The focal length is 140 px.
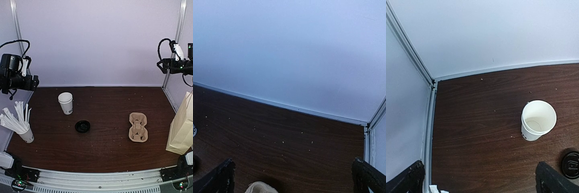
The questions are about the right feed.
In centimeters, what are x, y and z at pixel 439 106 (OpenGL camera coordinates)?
(-17.1, -3.9, -52.1)

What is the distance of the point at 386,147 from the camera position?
274 mm

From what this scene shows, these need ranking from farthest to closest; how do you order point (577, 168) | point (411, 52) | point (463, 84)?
1. point (463, 84)
2. point (411, 52)
3. point (577, 168)

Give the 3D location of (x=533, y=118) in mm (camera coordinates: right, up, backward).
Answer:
(156, -67, -395)

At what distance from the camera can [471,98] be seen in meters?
0.519

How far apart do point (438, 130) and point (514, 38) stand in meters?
0.451

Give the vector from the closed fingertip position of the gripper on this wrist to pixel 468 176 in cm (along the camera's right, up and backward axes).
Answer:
(-3.8, -18.7, -27.1)

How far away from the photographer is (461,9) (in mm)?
381

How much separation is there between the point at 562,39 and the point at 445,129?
23.87 inches

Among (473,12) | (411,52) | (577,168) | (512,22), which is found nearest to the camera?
(577,168)

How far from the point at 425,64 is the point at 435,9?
0.257m

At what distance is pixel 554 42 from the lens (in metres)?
0.499

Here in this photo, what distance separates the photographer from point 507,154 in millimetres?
387

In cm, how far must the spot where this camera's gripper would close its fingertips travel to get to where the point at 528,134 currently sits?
28.2

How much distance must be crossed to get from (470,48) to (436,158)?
0.428m

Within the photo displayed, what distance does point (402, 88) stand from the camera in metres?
0.404

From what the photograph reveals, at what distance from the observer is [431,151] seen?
42.1 centimetres

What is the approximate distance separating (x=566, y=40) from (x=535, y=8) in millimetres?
217

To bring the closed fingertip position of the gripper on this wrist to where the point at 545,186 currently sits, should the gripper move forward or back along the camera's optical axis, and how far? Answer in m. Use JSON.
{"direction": "back", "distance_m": 0.017}

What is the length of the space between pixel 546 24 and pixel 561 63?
0.216 m

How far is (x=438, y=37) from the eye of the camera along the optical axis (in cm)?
45.5

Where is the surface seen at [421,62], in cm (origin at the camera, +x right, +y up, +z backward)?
(-26.3, 14.8, -53.2)

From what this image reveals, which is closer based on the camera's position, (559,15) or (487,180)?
(487,180)

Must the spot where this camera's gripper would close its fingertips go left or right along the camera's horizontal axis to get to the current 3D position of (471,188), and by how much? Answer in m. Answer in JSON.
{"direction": "left", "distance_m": 0.030}

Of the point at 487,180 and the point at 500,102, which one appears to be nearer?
the point at 487,180

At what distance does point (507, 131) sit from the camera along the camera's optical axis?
16.83 inches
